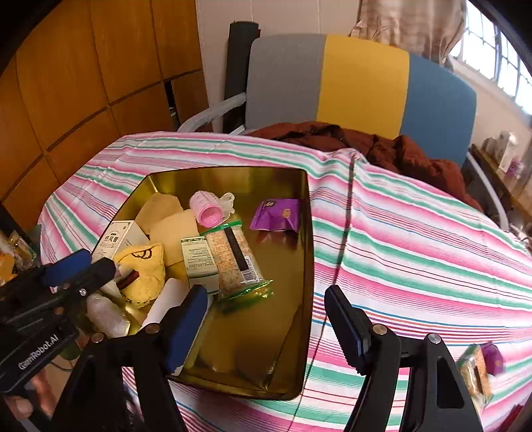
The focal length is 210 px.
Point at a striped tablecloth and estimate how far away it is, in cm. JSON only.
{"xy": [416, 233], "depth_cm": 26.7}
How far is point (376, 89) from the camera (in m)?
0.60
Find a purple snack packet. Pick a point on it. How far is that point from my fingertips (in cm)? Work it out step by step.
Where the fingertips would meet: at (266, 288), depth ≈ 12.9 cm
Purple snack packet: at (278, 214), depth ≈ 25.1 cm
Forward = object depth - fingertip depth = 25.1 - 12.9 = 12.2 cm
Right of the fingertips ≈ 1.5 cm
Down from the fingertips ≈ -5.7 cm
Straight-line distance = √(forward² + right² + down²) = √(12.2² + 1.5² + (-5.7)²) = 13.5 cm
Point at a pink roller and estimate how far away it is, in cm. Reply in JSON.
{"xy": [208, 208], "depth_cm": 25.4}
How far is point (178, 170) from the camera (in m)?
0.30
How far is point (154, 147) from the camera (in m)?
0.51
